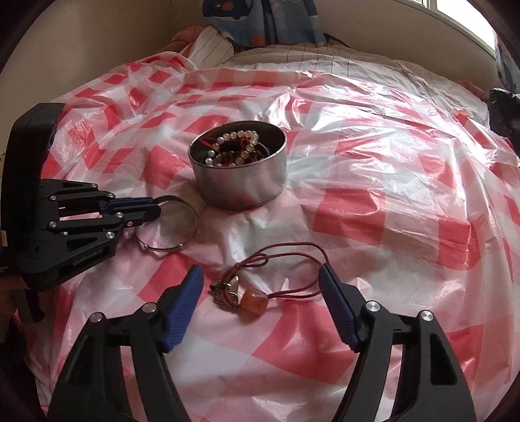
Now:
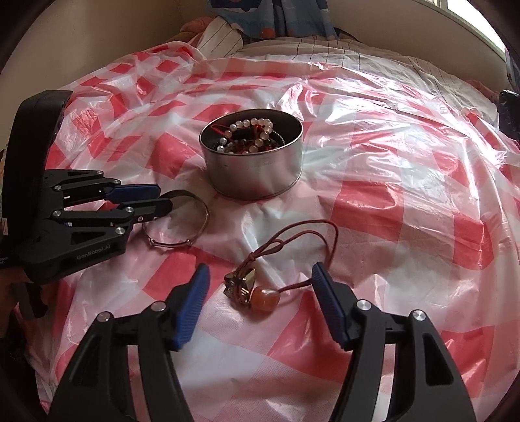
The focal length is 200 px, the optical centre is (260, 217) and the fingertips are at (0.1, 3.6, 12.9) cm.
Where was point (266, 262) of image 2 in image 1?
[250, 269]
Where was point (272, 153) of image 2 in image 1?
[257, 165]
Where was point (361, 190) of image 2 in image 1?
[343, 197]
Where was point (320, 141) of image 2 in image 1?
[306, 150]
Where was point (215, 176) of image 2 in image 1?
[203, 188]
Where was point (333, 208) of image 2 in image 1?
[316, 215]
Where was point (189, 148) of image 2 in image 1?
[180, 160]
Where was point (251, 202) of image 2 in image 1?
[237, 212]
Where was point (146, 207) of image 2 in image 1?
[135, 213]
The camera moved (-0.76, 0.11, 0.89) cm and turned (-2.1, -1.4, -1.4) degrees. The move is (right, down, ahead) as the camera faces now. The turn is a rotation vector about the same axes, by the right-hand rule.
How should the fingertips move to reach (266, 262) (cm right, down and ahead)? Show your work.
Match in image 1: (250, 269)
Lens distortion: too large to triangulate
Depth by eye ≈ 13.5 cm
Right of the camera = (x − centre x) × depth / focal length = (266 − 260) × 13.5 / 200 = 0.4 cm
Down from the camera = (y − centre y) × depth / focal length = (262 − 217) × 13.5 / 200 = 3.0 cm
From the fingertips = (right, down, depth) − fingertips = (0.4, 3.0, 13.5) − (0.1, 3.6, 12.9) = (0.3, -0.6, 0.6) cm
Between the fingers? maybe
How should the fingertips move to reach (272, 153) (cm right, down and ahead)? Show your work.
Match in image 1: (257, 165)
Lens distortion: small
Without the rotation = (257, 165) rotated by (2.1, 1.4, 1.4) degrees = (263, 157)
Disparity in x = 263 − 272 = -9 px, too small to triangulate
Depth by eye ≈ 14.4 cm
Right of the camera ≈ 0.9 cm
Down from the camera ≈ -4.8 cm
From the fingertips = (right, down, depth) − fingertips = (0.9, -4.8, 14.4) − (0.1, 3.6, 12.9) = (0.8, -8.4, 1.5) cm
Between the fingers? no
